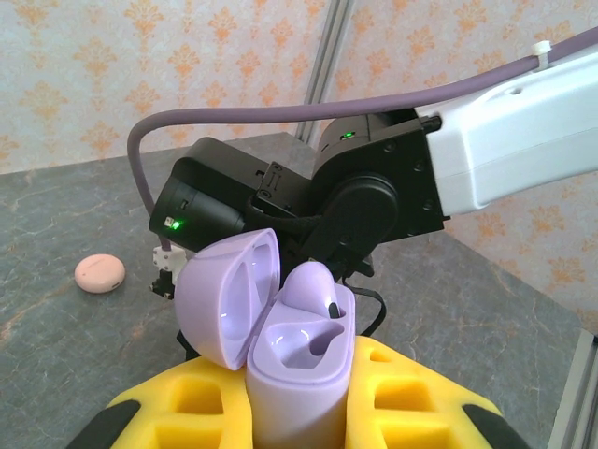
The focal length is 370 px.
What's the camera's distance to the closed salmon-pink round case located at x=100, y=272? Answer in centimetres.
40
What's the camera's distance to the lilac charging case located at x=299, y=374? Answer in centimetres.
6
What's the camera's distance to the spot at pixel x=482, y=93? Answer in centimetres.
17
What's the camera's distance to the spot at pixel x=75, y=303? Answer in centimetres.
38
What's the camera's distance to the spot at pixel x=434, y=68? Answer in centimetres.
70
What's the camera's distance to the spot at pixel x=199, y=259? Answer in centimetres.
7
